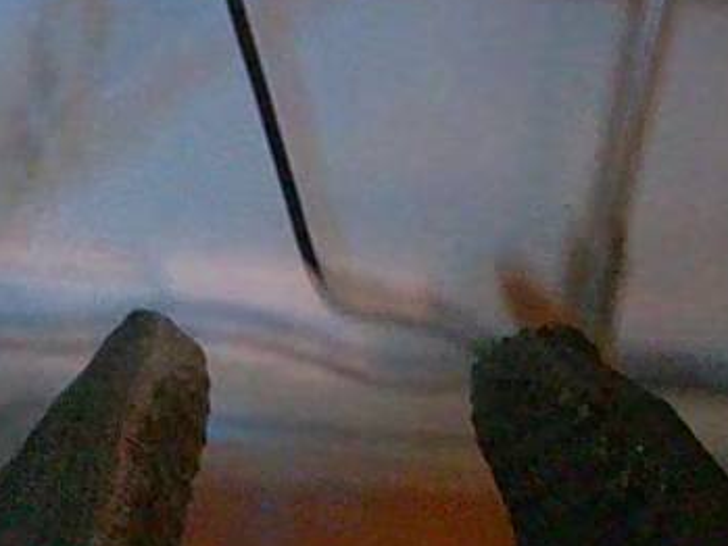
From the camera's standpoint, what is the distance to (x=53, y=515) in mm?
64

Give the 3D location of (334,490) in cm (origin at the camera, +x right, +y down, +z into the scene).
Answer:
(-1.2, 8.9, 33.7)

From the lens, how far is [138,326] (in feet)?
0.31

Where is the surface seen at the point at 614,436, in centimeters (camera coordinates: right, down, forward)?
(2.3, 1.5, 7.7)

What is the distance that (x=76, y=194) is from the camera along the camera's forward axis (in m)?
0.39

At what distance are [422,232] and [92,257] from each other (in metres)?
0.16

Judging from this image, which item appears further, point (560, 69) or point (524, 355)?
point (560, 69)

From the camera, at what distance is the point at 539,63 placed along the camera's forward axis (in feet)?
1.25

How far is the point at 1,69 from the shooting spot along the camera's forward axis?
36.6 centimetres

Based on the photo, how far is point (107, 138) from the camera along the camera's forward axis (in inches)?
15.12

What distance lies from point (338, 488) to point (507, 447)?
0.25m

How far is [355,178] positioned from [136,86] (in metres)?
0.11

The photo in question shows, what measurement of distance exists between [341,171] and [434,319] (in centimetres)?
8.5

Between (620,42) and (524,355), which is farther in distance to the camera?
(620,42)

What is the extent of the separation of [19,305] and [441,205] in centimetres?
21.1

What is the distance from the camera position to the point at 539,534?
0.292 ft

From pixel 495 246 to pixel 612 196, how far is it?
6.3cm

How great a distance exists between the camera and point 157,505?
0.07 meters

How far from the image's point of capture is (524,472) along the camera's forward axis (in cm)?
9.4

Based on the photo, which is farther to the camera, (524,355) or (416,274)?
(416,274)

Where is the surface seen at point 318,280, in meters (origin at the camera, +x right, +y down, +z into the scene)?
(-0.023, 0.004, 0.407)
